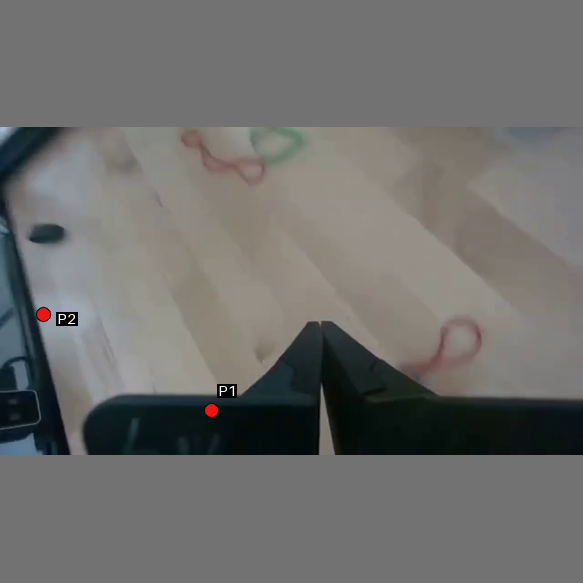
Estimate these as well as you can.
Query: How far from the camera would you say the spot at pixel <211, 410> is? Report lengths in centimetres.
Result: 3.4 cm
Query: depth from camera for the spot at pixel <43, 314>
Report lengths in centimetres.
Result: 38.9 cm
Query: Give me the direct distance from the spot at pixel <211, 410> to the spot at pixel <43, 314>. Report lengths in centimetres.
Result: 47.7 cm
